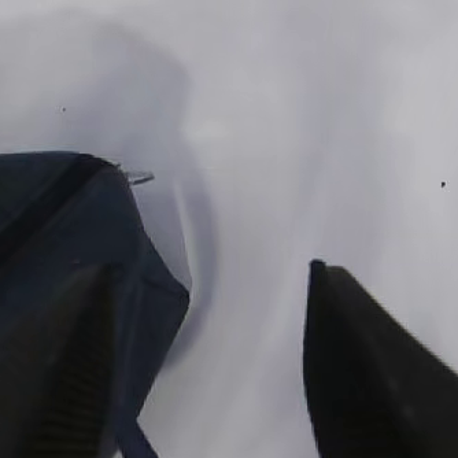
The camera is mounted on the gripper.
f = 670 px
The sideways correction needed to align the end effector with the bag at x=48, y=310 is 2.4 cm left.
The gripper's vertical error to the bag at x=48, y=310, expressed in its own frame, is 1.3 cm up.
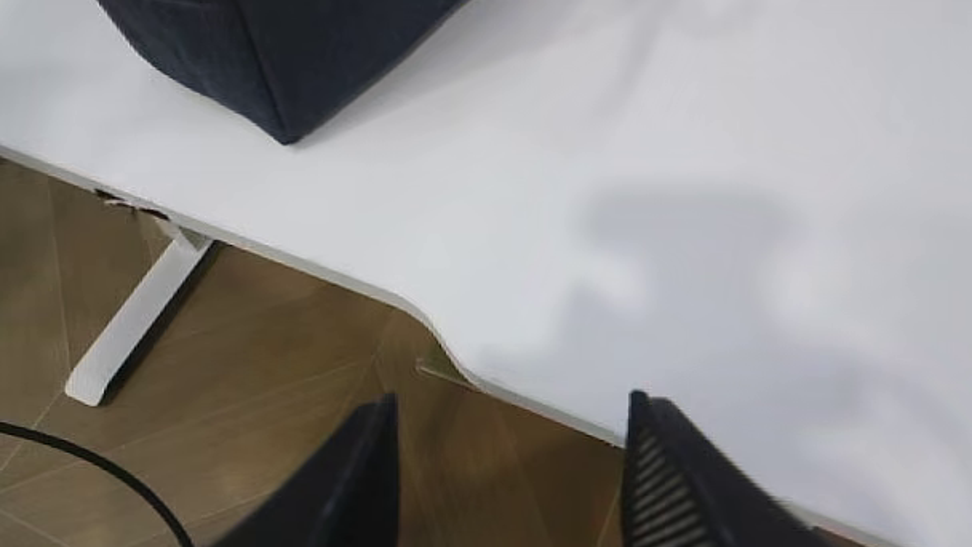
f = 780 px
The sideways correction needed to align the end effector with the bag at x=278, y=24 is 10.4 cm left.
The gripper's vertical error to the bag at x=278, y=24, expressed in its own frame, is 3.1 cm up.
